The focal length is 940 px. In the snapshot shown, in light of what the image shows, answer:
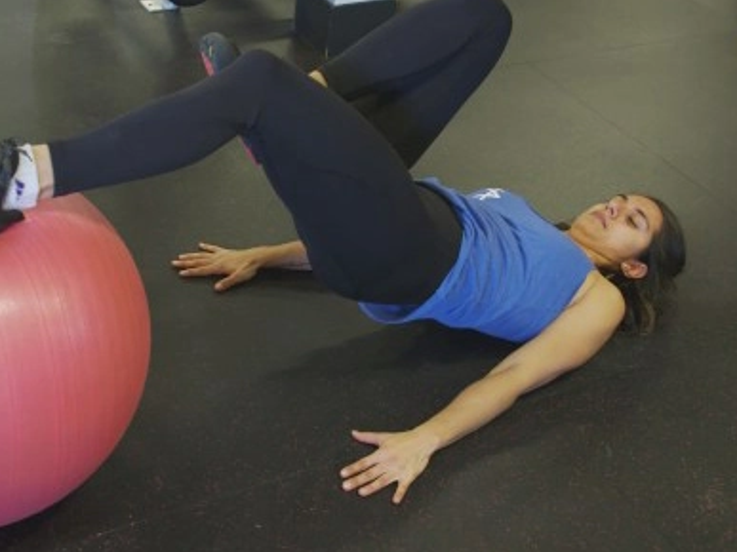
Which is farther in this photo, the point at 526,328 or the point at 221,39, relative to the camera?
the point at 526,328

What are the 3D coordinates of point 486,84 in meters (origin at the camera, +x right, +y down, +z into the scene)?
(0.37, -0.60, 2.92)

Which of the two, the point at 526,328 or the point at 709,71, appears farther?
the point at 709,71

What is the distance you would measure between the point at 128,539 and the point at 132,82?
1.58m

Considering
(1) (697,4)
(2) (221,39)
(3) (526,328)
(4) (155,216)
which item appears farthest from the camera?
(1) (697,4)

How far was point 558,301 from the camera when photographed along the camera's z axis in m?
1.72

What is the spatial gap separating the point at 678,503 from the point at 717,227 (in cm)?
99

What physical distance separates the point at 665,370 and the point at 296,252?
2.61 feet

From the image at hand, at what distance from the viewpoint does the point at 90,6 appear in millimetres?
3043

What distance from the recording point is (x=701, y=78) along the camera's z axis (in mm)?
3189

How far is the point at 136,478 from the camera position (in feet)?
4.99

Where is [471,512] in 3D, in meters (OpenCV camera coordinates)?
(0.17, 0.39, 1.57)

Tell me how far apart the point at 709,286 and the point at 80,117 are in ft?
5.33

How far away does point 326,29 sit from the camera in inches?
115

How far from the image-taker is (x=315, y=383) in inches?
69.6

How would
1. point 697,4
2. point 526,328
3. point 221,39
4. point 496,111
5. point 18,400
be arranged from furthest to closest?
point 697,4 > point 496,111 > point 526,328 > point 221,39 > point 18,400

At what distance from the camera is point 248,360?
5.86 feet

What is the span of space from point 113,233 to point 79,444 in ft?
0.98

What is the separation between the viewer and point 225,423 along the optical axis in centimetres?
165

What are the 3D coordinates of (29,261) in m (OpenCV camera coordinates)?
(-0.43, -0.02, 1.17)

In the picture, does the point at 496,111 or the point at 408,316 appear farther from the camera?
the point at 496,111

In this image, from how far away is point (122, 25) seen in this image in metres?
2.95

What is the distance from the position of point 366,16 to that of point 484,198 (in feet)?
4.28
